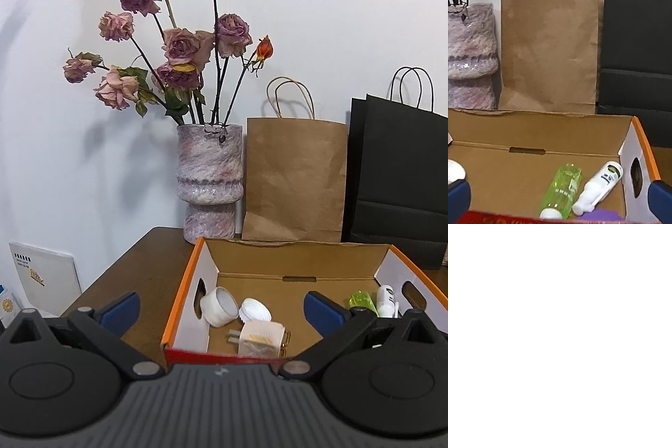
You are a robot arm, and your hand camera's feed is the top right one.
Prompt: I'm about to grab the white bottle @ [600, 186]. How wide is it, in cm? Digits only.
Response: 2.8

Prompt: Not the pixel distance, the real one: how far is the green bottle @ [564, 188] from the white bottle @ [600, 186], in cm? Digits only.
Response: 4.2

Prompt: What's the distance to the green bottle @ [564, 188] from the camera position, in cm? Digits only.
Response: 29.9

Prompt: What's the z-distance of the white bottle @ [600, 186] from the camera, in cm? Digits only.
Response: 30.6

